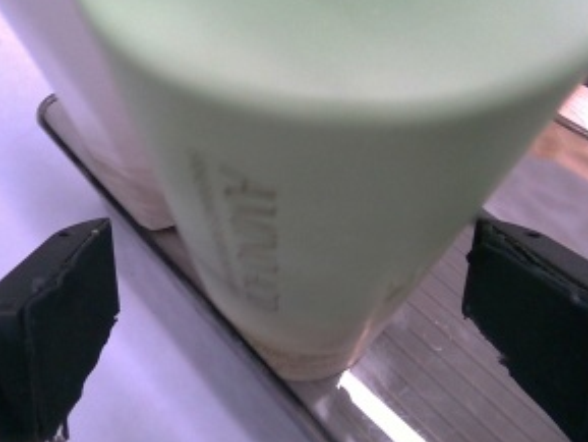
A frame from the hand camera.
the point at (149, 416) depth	0.198 metres.
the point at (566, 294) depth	0.074 metres.
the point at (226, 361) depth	0.210 metres.
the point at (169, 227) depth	0.239 metres.
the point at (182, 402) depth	0.201 metres.
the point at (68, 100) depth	0.156 metres.
